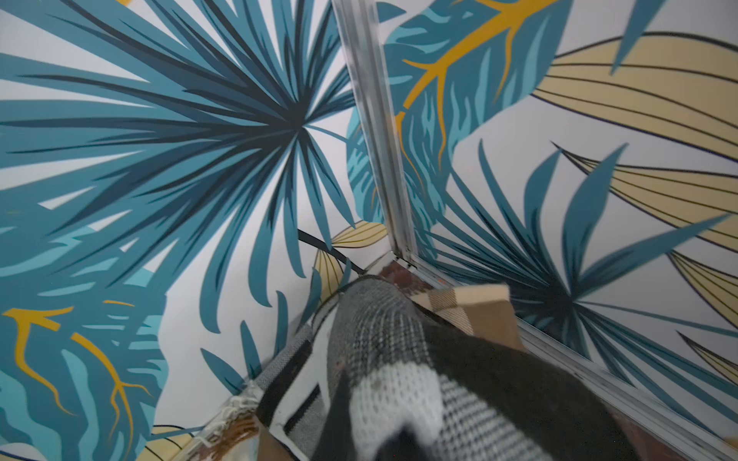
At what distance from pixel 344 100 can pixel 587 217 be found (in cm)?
30.0

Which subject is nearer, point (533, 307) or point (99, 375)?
point (99, 375)

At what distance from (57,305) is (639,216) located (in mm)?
509

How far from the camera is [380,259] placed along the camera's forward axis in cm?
51.7

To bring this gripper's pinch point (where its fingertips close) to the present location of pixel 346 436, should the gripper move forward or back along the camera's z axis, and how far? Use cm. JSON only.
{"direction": "back", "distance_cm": 3.3}

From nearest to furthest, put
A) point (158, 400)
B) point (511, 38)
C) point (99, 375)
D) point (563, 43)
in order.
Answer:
point (563, 43)
point (511, 38)
point (99, 375)
point (158, 400)

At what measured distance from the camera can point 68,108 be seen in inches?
7.88

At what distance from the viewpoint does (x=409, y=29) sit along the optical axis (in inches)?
10.84

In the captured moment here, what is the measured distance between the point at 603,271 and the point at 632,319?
0.061 meters

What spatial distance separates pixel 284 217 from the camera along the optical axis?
35.3cm

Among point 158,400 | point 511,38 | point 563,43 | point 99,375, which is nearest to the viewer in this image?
point 563,43

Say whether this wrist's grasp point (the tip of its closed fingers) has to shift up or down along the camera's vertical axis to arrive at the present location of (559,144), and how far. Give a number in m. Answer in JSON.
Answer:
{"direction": "up", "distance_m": 0.118}

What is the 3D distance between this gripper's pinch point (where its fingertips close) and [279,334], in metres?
0.363

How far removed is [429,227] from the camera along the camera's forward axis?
0.451m

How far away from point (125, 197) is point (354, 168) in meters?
0.269

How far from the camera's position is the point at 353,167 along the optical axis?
0.399m

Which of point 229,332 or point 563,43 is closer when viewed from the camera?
point 563,43

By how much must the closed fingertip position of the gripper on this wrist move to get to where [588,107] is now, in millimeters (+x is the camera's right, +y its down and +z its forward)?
(171, -136, 102)

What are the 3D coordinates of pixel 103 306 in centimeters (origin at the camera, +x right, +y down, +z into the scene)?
(-25.7, 7.3, 25.6)

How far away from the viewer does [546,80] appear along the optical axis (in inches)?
8.20

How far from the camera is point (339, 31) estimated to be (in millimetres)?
308

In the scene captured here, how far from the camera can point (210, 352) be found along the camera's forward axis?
1.140 ft

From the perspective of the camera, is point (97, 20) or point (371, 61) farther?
point (371, 61)

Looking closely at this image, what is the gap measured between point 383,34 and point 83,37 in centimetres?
27.0

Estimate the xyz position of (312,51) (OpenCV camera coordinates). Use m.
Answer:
(-0.058, -0.191, 0.301)

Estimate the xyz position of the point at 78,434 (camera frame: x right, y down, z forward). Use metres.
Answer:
(-0.307, 0.209, 0.279)

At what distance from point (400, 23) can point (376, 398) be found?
328mm
